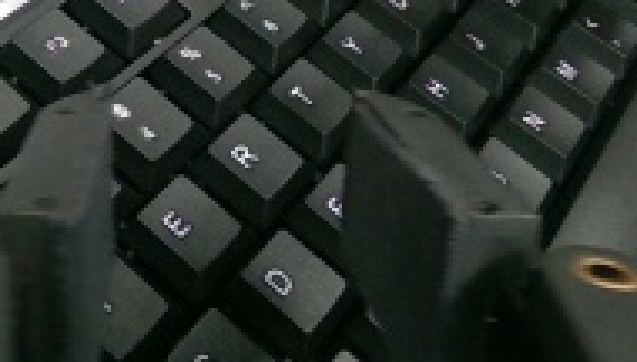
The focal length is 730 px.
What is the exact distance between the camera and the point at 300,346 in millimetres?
121

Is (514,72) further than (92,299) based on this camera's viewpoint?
Yes

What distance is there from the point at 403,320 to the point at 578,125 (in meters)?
0.094

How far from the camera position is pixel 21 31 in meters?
0.127

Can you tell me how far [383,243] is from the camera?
89 mm

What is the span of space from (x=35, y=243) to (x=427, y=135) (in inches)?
1.79

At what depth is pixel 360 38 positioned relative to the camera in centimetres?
15.5

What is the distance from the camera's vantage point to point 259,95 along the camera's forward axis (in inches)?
5.73

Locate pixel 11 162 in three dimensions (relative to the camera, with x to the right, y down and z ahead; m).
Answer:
(-0.053, -0.003, 0.121)

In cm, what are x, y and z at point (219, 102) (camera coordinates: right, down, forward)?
(-1.9, -1.5, 13.6)

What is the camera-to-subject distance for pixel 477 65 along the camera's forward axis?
164 mm

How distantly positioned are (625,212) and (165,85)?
94 mm

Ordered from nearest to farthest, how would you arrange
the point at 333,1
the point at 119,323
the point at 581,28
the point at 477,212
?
the point at 477,212 < the point at 119,323 < the point at 333,1 < the point at 581,28

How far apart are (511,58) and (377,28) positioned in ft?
0.099

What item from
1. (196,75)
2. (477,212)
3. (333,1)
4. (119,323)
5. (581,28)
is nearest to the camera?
(477,212)

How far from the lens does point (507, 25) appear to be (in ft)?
0.572

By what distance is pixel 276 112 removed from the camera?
0.463ft

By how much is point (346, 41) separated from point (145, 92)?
4.6cm

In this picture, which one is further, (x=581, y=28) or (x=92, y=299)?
(x=581, y=28)

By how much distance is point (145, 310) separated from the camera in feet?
0.370

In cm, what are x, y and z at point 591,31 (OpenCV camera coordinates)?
(6.2, -3.5, 18.2)

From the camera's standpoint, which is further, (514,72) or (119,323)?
(514,72)
